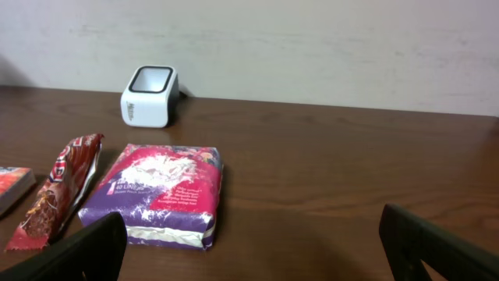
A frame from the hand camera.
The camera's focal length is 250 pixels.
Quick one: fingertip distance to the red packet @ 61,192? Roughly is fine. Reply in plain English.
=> Roughly 277 millimeters.
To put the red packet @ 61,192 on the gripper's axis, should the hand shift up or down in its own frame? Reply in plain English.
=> Shift down.
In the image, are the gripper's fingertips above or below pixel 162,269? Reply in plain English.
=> The gripper's fingertips appear above pixel 162,269 in the image.
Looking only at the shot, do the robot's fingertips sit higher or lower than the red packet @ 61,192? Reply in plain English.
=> The robot's fingertips are lower in the shot.
